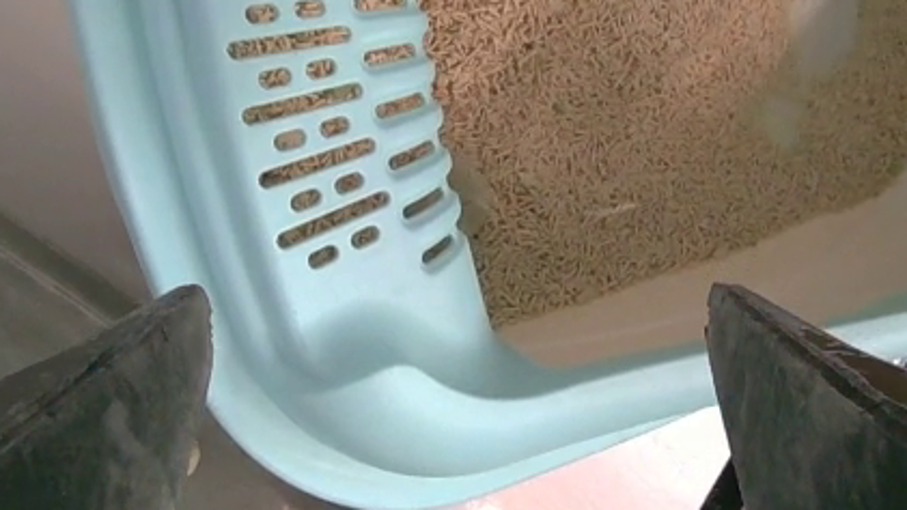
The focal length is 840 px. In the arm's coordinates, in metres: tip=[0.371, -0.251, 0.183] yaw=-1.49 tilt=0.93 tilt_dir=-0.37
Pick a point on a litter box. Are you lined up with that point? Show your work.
Litter box: pixel (369, 384)
Going straight down, the gripper lands at: (337, 264)
Offset right in the picture: about 0.004 m
Offset up in the picture: about -0.027 m
Picture right, in the arm's axes = (cos(yaw), sin(yaw)) = (cos(-1.49), sin(-1.49)) = (0.081, -0.997)
Picture up, in the arm's axes = (-sin(yaw), cos(yaw)) = (0.997, 0.081)
Move = offset right * picture right + offset up * picture up = 0.004 * (0.081, -0.997) + (-0.027) * (0.997, 0.081) = (-0.027, -0.006) m
Target = tip + move = (0.371, -0.251) + (-0.027, -0.006) = (0.344, -0.257) m
Length of the move = sqrt((-0.027)^2 + (-0.006)^2) = 0.028 m
Lined up (within 0.02 m)? 0.028 >= 0.02, so no
